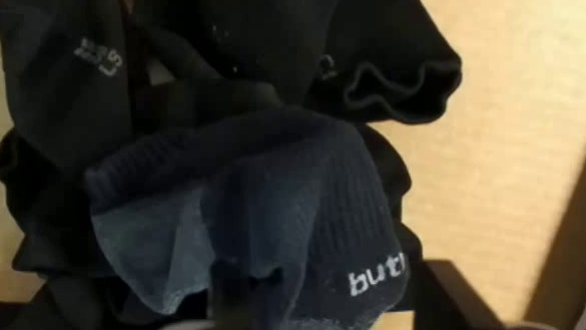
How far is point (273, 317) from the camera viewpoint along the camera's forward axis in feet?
0.70

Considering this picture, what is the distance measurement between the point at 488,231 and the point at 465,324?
0.654 feet

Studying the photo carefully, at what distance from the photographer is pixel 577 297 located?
0.34 meters

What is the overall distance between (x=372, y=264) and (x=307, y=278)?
0.02 metres

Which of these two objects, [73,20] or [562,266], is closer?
[73,20]

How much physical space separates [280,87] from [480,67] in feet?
0.28

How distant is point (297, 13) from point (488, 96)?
9.0 centimetres

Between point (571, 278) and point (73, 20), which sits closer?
point (73, 20)

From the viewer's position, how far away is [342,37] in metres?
0.30

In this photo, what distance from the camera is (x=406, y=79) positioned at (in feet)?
0.96

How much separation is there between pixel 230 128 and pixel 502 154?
13.1cm

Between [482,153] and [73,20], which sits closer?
[73,20]

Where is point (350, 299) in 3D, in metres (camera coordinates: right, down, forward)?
(0.017, 0.040, 0.217)

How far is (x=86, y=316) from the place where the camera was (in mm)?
295

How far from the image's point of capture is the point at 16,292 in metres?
0.33

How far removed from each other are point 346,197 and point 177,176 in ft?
0.20

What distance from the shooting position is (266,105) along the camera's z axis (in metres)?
0.27

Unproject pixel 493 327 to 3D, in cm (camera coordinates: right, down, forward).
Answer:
(3.6, 3.0, 13.6)

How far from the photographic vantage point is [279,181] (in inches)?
8.63

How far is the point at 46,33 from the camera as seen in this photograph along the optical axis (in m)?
0.28

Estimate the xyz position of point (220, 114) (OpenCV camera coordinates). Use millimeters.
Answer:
(-27, -18, 275)
